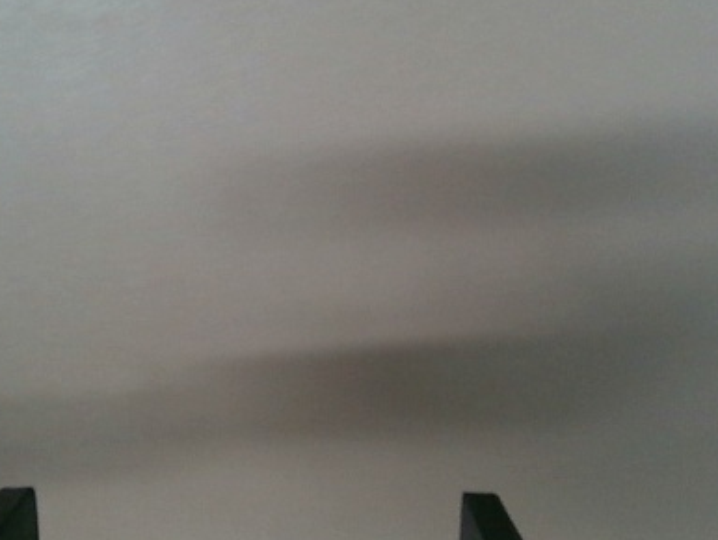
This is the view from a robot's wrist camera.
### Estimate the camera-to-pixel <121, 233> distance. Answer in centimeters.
26.1 cm

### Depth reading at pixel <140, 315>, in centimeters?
26.9 cm

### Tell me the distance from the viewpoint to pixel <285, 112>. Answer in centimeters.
25.2 cm

